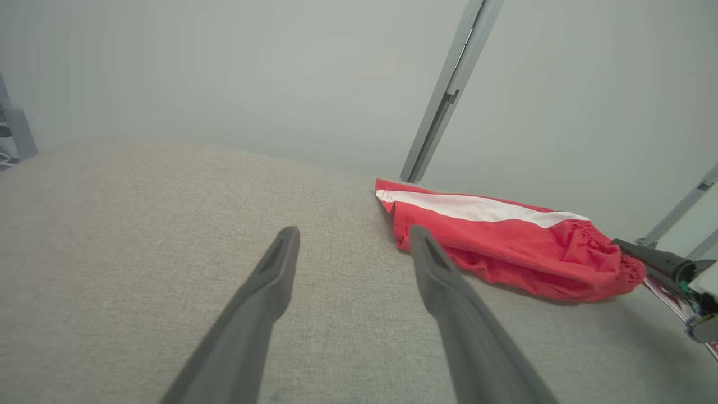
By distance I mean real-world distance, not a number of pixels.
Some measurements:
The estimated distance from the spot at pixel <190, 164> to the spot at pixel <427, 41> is 51.0 cm.
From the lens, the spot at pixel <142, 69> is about 55.0 cm away.
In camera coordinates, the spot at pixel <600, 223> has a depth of 91.4 cm.
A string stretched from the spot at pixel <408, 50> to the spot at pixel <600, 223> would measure 88.7 cm.
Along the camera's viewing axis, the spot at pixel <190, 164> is 35.0 cm out.
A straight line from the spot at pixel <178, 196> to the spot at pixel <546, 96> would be 79.6 cm long.
